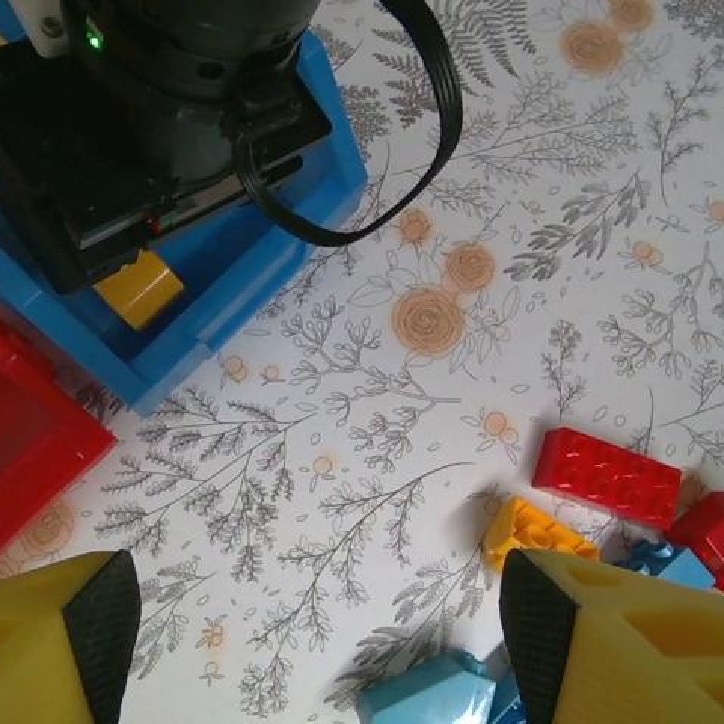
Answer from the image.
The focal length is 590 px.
(1) Suppose a haze effect is added that grows stronger toward the bottom of the picture; which of the blue brick at [439, 693] or the red lego at [579, 466] looks hazier?
1: the red lego
2: the blue brick
Solution: 2
(2) Looking through the camera, which side of the red lego at [579, 466] does the blue brick at [439, 693] sit on, left or right?
1: right
2: left
Solution: 2
(3) Which direction, right or left, in the image should the red lego at [579, 466] be carried to place it onto the blue brick at [439, 693]?
1: left
2: right
Solution: 1
